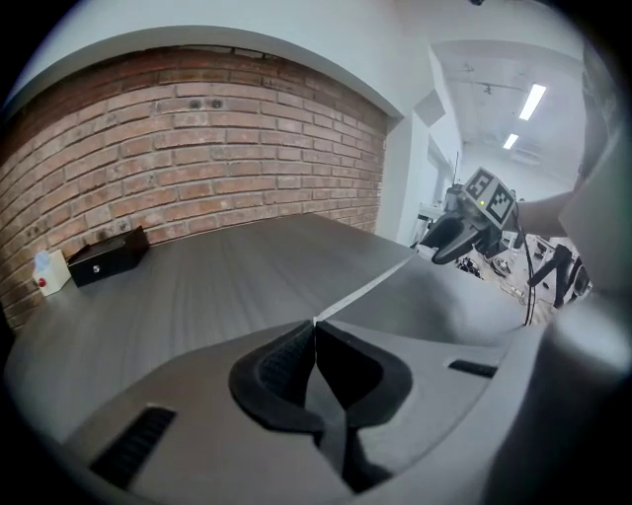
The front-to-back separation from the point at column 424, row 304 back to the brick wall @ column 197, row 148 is 15cm.
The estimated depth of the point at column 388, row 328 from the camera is 17cm.
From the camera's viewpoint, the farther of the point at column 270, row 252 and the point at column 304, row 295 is the point at column 270, row 252.
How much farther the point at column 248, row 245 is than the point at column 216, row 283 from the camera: 15cm.
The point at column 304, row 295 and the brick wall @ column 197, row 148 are 56cm apart.
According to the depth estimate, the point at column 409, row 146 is 82cm from the camera.
